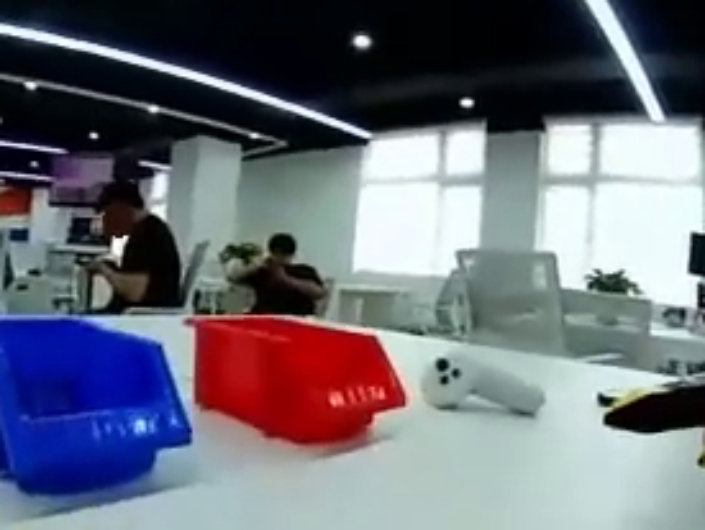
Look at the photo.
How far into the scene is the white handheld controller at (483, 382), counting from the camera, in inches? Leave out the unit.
21.4
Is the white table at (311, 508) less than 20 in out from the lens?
Yes.
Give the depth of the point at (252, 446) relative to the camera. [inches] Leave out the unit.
14.5
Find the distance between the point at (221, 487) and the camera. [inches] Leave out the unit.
11.4
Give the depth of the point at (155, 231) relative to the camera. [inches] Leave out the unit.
97.5
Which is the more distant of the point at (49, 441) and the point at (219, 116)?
point at (219, 116)
